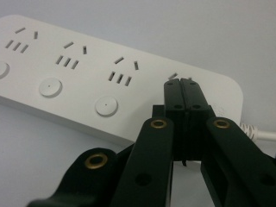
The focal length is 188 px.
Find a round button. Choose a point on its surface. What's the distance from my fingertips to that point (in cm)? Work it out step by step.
Where the fingertips would meet: pixel (174, 95), depth ≈ 10.8 cm
Round button: pixel (50, 87), depth ≈ 12.9 cm
Forward = object depth − fingertip depth = 12.9 − 10.8 = 2.1 cm
Right of the fingertips ≈ -8.5 cm
Down from the fingertips ≈ -0.7 cm
Total distance = √(forward² + right² + down²) = √(2.1² + (-8.5)² + (-0.7)²) = 8.8 cm
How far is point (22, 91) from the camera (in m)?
0.129
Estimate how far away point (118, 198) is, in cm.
4.7
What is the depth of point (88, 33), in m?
0.190
